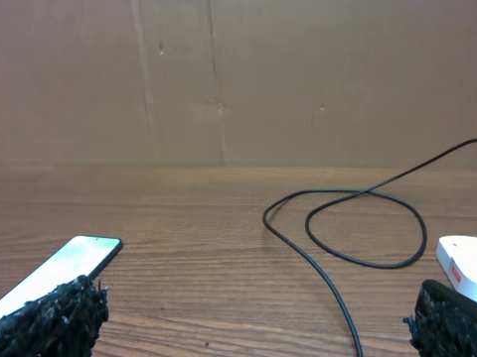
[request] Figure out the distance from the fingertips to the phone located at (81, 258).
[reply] Around 37.8 centimetres to the phone located at (81, 258).
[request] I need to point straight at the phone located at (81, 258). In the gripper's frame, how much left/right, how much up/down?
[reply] Move the gripper 22.3 centimetres left and 18.4 centimetres down.
